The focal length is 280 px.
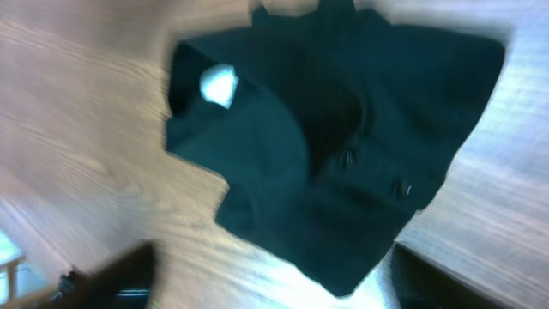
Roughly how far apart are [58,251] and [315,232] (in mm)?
485

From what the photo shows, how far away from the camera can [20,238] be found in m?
0.543

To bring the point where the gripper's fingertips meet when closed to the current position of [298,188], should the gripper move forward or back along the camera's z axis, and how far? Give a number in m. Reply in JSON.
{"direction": "forward", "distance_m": 0.150}

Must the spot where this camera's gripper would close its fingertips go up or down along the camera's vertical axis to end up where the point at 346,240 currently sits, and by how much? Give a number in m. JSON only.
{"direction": "down", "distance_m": 0.039}

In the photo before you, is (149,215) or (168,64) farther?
(149,215)

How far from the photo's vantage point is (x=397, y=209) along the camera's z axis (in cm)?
22.0

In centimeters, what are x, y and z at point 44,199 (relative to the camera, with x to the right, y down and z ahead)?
(-40.5, 8.2, 49.0)

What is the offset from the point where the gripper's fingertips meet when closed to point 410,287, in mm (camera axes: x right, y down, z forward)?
(36, 0, -24)

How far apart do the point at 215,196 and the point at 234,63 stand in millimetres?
153

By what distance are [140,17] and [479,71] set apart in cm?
36.7

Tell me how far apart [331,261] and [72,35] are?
477 mm

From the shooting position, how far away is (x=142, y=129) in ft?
1.186

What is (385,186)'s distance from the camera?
21.7cm

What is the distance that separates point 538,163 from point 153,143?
0.373 metres

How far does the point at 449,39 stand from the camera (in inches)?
7.84

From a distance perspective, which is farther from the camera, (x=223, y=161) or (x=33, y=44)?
(x=33, y=44)

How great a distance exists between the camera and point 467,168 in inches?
8.11

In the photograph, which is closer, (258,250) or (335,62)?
(335,62)

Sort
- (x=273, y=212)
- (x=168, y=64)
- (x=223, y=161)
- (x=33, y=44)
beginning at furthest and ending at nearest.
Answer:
1. (x=33, y=44)
2. (x=168, y=64)
3. (x=223, y=161)
4. (x=273, y=212)

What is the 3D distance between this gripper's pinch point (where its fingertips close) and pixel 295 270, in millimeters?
202

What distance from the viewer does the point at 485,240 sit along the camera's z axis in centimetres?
20.4

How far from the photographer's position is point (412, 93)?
0.206 m

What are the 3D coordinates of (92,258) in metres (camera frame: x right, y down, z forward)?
(-0.285, 0.167, 0.437)

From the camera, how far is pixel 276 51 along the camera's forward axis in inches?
9.28

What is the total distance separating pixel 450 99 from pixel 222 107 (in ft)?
0.657

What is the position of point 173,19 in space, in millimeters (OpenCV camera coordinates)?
(-115, -157, 324)

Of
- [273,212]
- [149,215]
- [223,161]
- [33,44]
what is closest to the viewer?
[273,212]
